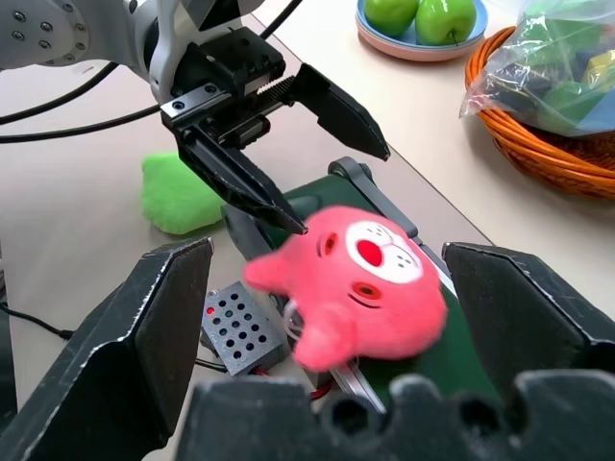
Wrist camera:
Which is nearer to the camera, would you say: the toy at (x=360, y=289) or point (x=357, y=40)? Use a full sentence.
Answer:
Checking the toy at (x=360, y=289) against point (x=357, y=40), the one with less depth is the toy at (x=360, y=289).
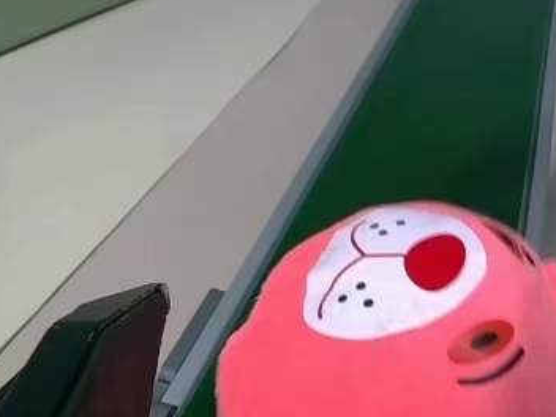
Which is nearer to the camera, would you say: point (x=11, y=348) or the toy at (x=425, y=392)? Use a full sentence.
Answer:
Checking point (x=11, y=348) against the toy at (x=425, y=392), the one with less depth is the toy at (x=425, y=392).
